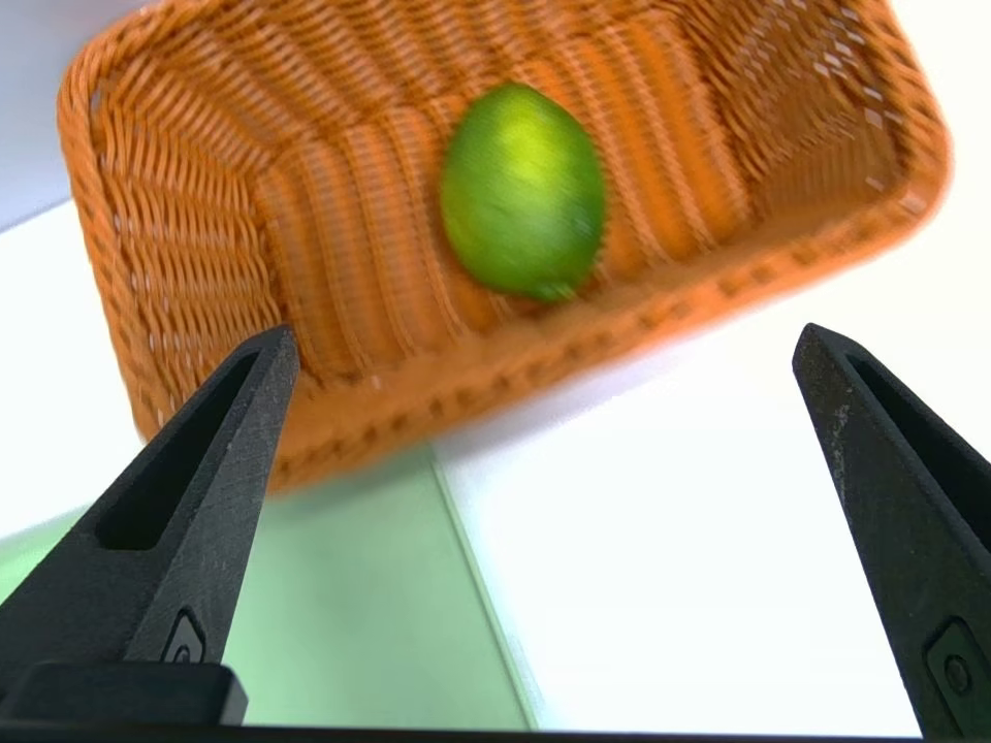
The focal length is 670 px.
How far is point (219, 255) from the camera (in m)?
0.308
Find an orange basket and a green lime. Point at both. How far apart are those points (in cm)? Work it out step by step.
Orange basket: at (169, 259), depth ≈ 28.1 cm
Green lime: at (521, 193), depth ≈ 28.0 cm
Difference in the image plane ≈ 15.1 cm
Depth difference = 28.1 − 28.0 = 0.1 cm
Distance = √(difference in the image plane² + depth difference²) = √(15.1² + 0.1²) = 15.1 cm
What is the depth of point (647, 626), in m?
0.292
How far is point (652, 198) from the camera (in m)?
0.305
